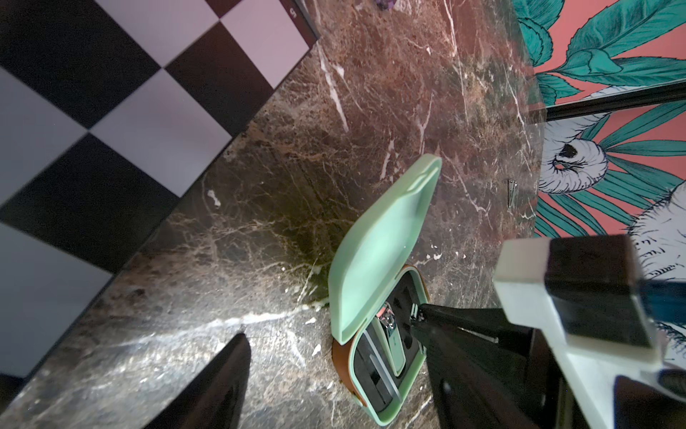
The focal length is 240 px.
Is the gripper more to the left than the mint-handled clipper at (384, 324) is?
Yes
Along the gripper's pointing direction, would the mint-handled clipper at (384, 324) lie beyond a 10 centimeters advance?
No
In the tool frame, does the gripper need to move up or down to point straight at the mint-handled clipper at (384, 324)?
Down
